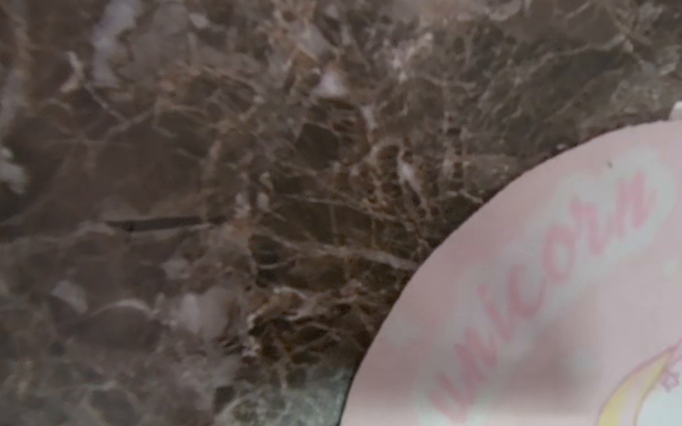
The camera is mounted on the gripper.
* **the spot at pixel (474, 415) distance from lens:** 10cm
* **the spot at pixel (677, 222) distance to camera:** 9cm
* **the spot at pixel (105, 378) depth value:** 10cm
